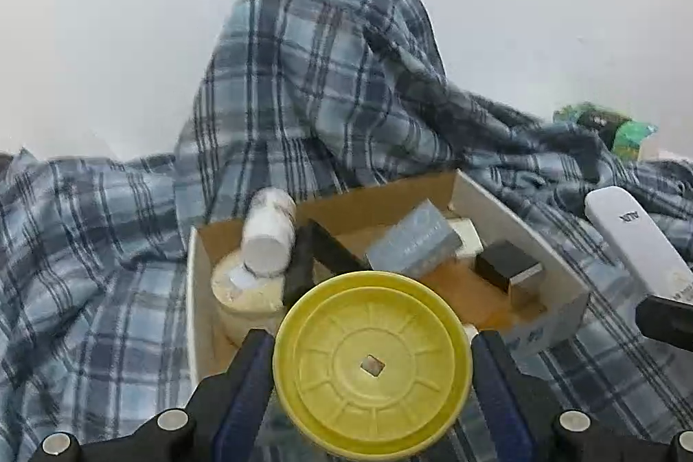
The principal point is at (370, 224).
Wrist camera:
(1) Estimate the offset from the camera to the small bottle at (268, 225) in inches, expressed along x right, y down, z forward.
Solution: [-2.5, -0.1, 9.8]
